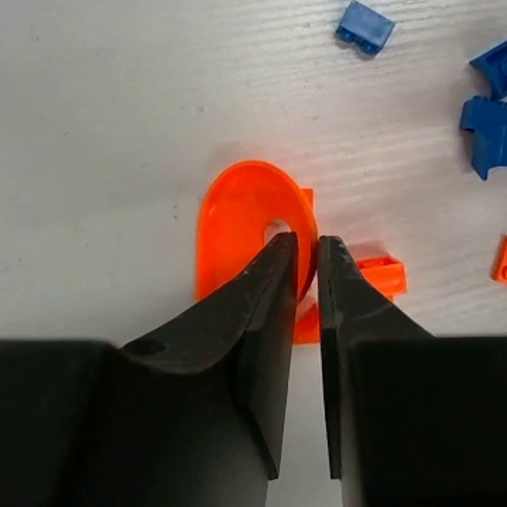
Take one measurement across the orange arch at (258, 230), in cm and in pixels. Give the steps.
True size ~ 3.8 cm
Endpoints: (198, 230), (317, 230)
Size in pixels = 317 - 198 = 119 px
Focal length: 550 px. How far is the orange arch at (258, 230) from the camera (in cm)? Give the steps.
Depth = focal length * true size / size in pixels = 550 * 3.8 / 119 = 17.6 cm
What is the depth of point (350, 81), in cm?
18.1
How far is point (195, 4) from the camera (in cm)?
17.3
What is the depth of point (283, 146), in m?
0.178
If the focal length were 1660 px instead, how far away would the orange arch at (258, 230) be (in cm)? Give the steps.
Depth = focal length * true size / size in pixels = 1660 * 3.8 / 119 = 53.0 cm
